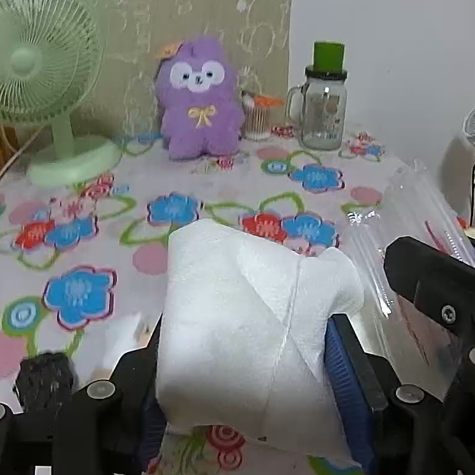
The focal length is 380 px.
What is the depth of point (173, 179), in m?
0.547
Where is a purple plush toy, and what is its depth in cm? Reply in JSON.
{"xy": [195, 83], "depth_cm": 57.5}
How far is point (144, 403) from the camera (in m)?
0.073
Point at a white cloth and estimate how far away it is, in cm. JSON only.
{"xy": [246, 309], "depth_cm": 9.3}
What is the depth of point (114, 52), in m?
0.605
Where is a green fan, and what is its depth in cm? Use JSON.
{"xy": [28, 60], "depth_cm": 38.0}
